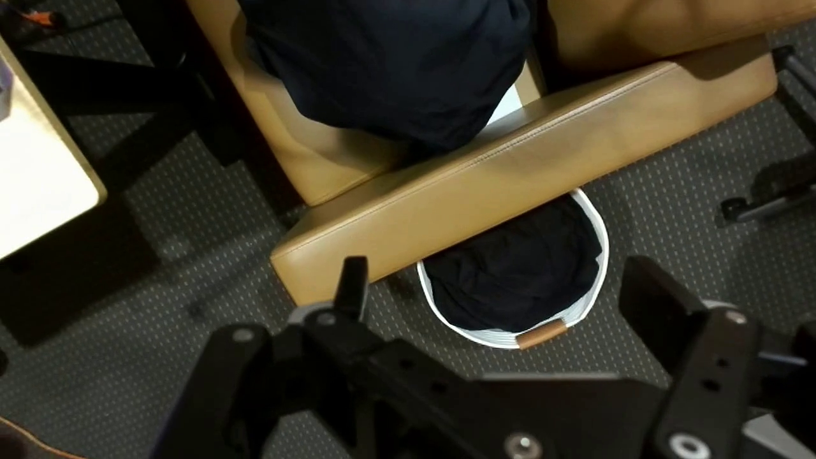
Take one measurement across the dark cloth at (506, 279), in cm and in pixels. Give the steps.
Actual size ≈ 38.6 cm
Endpoints: (439, 311), (597, 238)
Apparent size = √((597 − 439)² + (311 − 238)²) = 174 px
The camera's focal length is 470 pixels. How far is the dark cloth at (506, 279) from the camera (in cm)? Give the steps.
Depth = focal length × actual size / apparent size = 470 × 38.6 / 174 = 104.3 cm
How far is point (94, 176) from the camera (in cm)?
57.9
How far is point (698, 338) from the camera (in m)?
0.100
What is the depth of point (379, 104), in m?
0.590
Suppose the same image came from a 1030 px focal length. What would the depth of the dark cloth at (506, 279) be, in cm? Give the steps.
Depth = focal length × actual size / apparent size = 1030 × 38.6 / 174 = 228.5 cm
